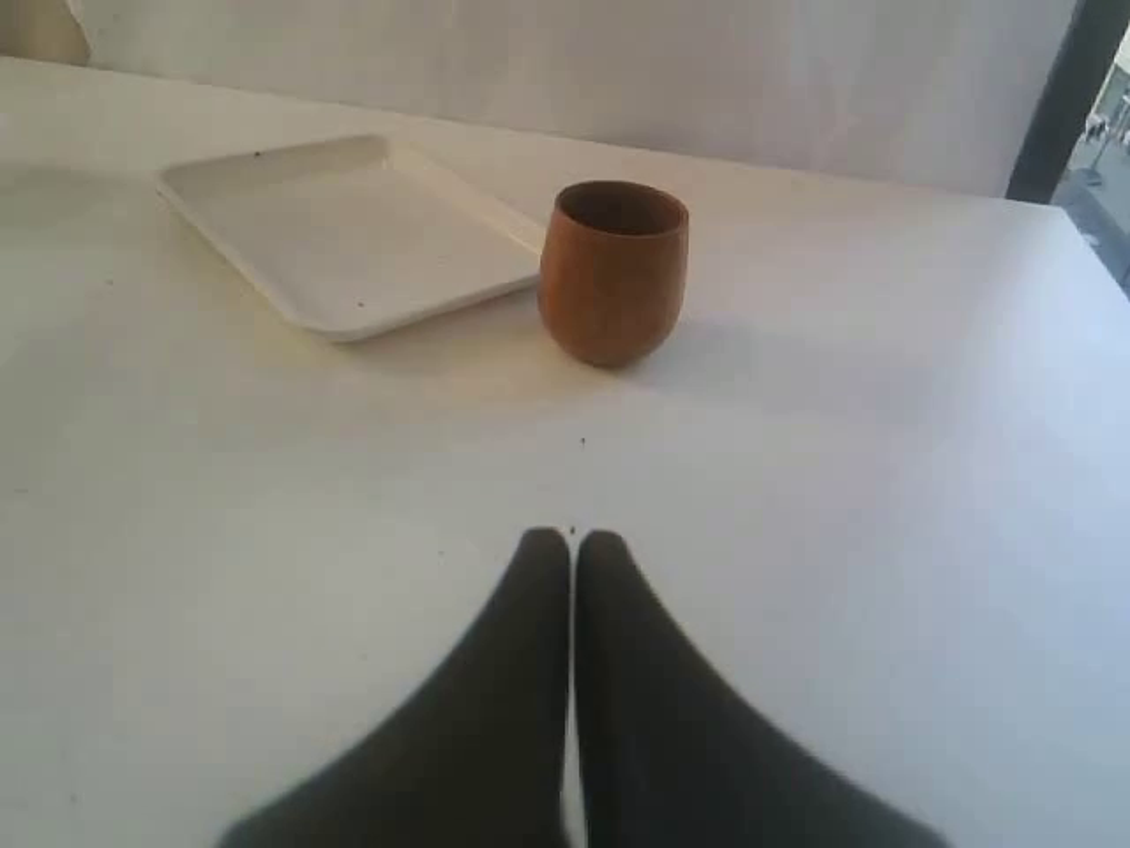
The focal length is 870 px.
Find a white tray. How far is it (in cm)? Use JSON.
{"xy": [359, 237], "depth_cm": 53.6}
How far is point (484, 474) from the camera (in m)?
0.371
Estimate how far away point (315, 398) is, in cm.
40.3
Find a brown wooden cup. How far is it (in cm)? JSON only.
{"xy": [613, 257], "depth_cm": 39.8}
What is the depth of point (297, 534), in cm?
33.3
